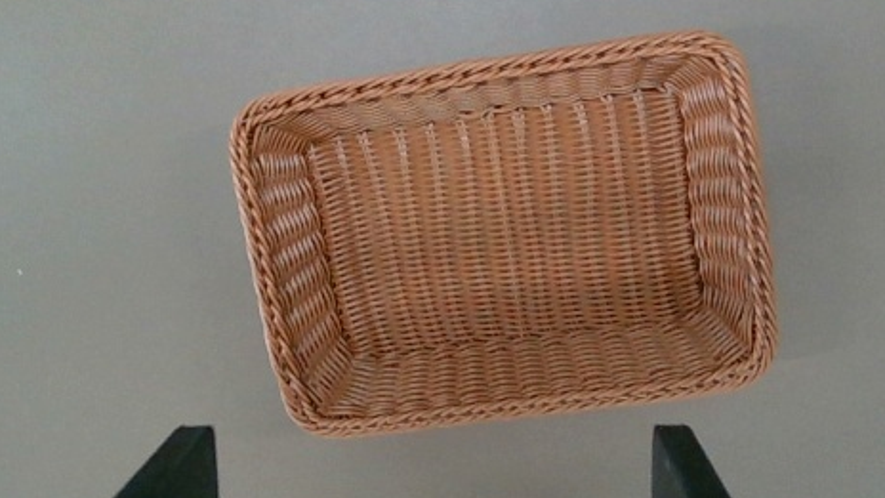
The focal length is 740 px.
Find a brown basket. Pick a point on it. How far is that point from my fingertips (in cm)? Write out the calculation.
Where the fingertips would meet: pixel (436, 442), depth ≈ 16.4 cm
Brown basket: pixel (517, 235), depth ≈ 54.7 cm
Ahead = object depth - fingertip depth = 54.7 - 16.4 = 38.3 cm
Right of the fingertips ≈ 3.6 cm
Down from the fingertips ≈ -0.9 cm
Straight-line distance = sqrt(ahead^2 + right^2 + down^2) = sqrt(38.3^2 + 3.6^2 + (-0.9)^2) = 38.5 cm
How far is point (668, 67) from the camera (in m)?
0.50
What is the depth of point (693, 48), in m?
0.47
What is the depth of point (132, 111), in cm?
55.2
